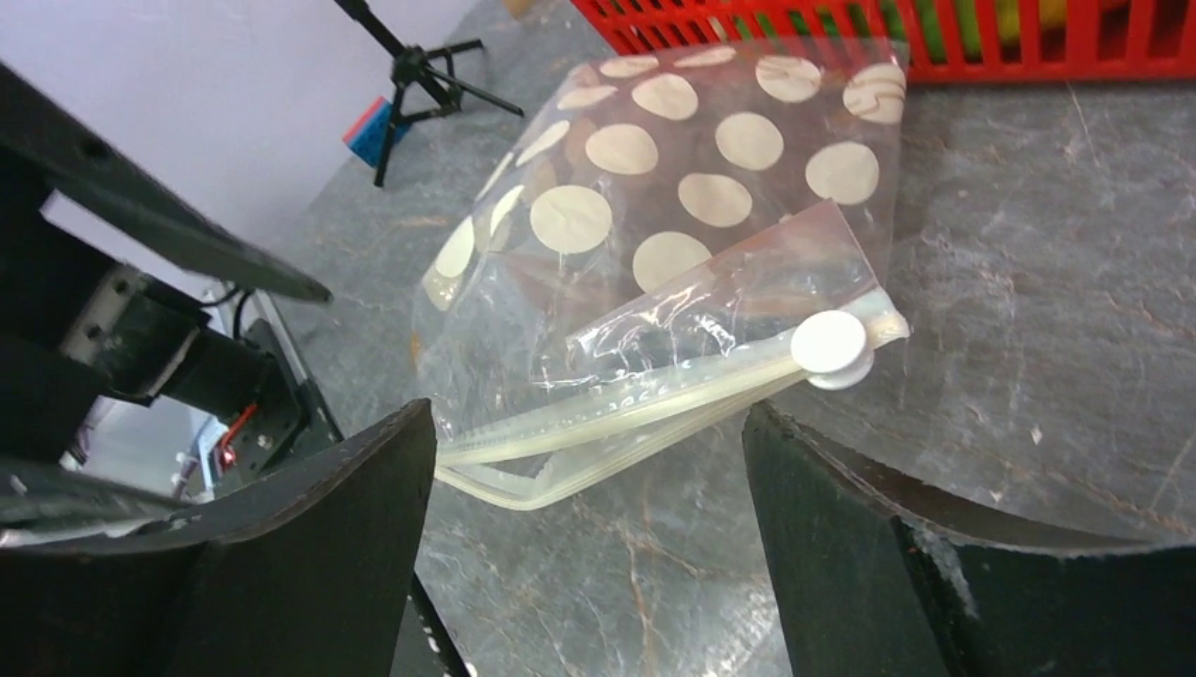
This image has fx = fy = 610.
If you stretched a string from the white round slider seen at (828, 346) straight to the small black tripod seen at (412, 71), how long would it be (centimetres)? Format: JSON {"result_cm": 51.5}
Of the small black tripod and the white round slider, which has the smaller depth? Format: JSON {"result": "white round slider"}
For a two-finger grasp, how wide is the white round slider (centimetres)? Format: JSON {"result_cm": 1.5}
